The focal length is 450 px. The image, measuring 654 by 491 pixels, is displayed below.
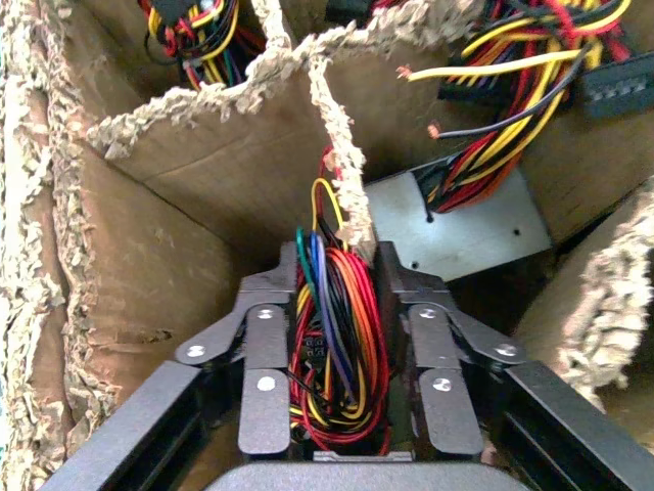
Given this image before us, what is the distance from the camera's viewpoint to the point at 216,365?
3.63 inches

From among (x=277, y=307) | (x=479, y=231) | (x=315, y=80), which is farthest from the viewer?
(x=479, y=231)

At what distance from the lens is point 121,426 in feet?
0.24

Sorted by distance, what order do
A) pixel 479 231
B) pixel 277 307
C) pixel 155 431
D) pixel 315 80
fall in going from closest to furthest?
pixel 155 431 < pixel 277 307 < pixel 315 80 < pixel 479 231

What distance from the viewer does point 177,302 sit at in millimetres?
199

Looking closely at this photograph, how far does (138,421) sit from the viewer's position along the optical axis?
75 mm

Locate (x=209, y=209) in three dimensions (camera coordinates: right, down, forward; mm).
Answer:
(-61, -19, 231)

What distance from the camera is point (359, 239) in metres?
0.14

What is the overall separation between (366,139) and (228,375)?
0.15 metres

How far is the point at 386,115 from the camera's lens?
0.655ft

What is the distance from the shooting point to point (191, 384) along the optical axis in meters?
0.09

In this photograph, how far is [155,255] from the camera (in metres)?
0.19

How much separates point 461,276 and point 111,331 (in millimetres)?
172

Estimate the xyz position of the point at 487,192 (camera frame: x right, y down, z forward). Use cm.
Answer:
(8.3, -2.7, 23.3)

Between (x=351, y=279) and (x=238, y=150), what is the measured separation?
0.08 m

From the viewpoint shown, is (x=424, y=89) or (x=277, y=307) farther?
(x=424, y=89)

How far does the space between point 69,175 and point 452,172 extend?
16.1 cm

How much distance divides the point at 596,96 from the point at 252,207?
159 mm

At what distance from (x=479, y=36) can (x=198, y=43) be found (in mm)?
117

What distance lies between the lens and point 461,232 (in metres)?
0.24

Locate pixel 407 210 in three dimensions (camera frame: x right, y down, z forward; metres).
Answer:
(0.043, -0.019, 0.244)

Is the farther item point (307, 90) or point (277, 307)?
point (307, 90)

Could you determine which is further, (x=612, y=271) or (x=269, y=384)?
(x=612, y=271)
